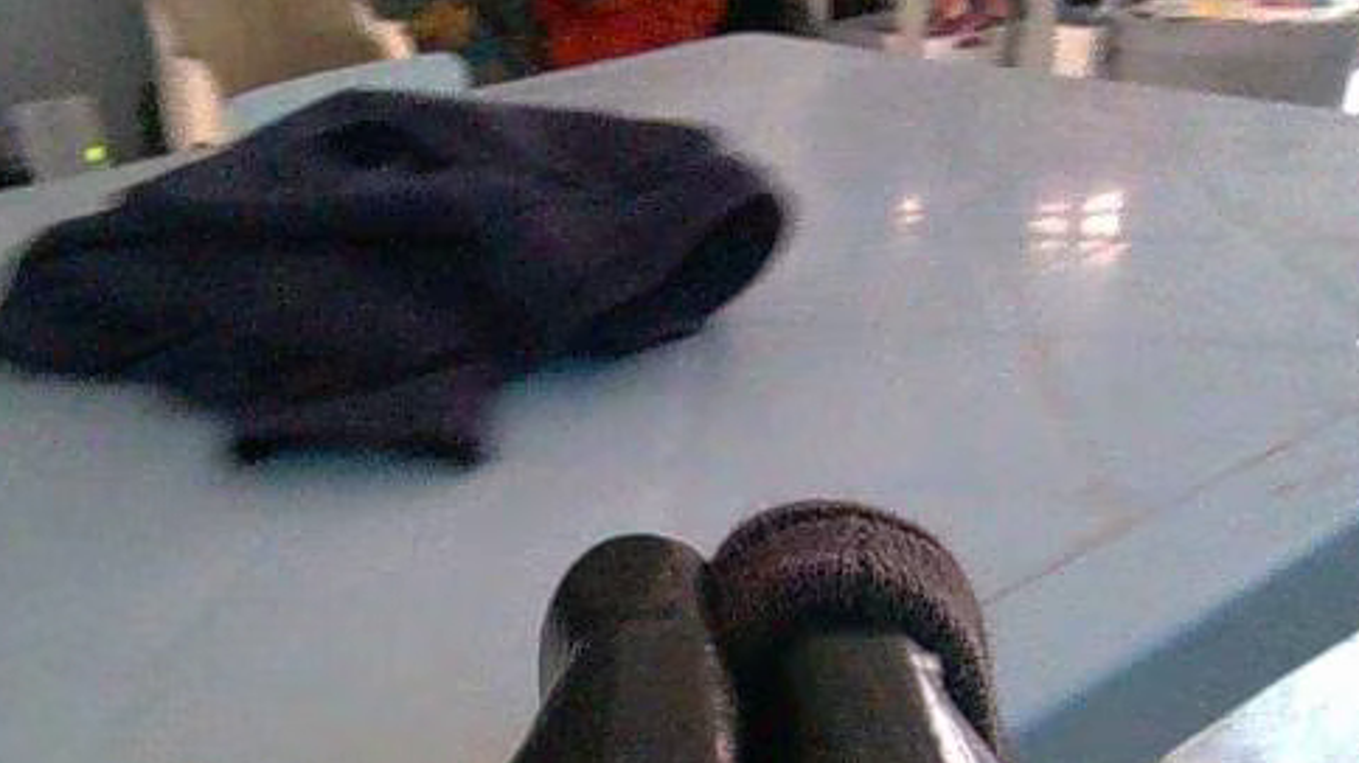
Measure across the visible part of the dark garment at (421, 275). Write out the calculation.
Physical size ≈ 26.6 cm
Edges: (19, 270), (749, 280)
Size in the image = √((749 − 19)² + (280 − 270)²) = 730 px
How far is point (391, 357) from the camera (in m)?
0.34
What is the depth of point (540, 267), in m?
0.35
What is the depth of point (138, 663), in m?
0.25
